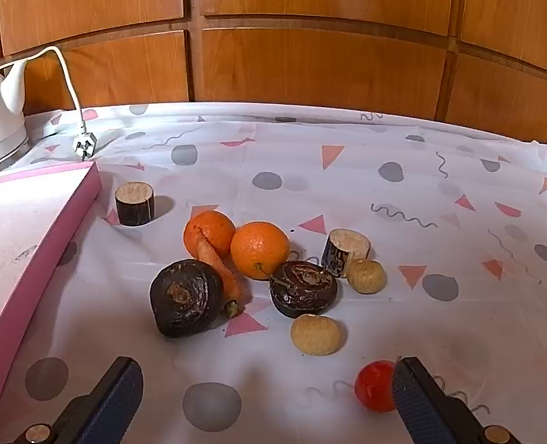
(1) What is the depth value of the spot at pixel [39, 129]?
(A) 29.3 cm
(B) 17.1 cm
(C) 9.9 cm
(D) 50.2 cm
Solution: D
(2) What is the depth value of the small red fruit at [374, 385]?
(A) 16.1 cm
(B) 10.2 cm
Solution: A
(3) What is the depth value of the spot at pixel [301, 213]?
(A) 51.8 cm
(B) 20.9 cm
(C) 32.9 cm
Solution: C
(4) What is the depth value of the spot at pixel [449, 150]?
(A) 11.0 cm
(B) 22.5 cm
(C) 46.4 cm
Solution: C
(5) What is the depth value of the spot at pixel [98, 8]?
(A) 94.0 cm
(B) 43.6 cm
Solution: B
(6) What is the depth value of the spot at pixel [202, 334]?
(A) 20.7 cm
(B) 30.1 cm
Solution: A
